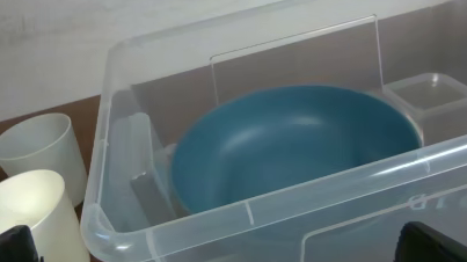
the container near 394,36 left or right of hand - right
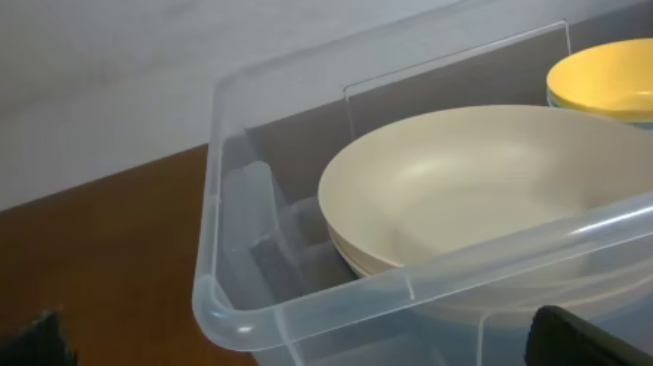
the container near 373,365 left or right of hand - right
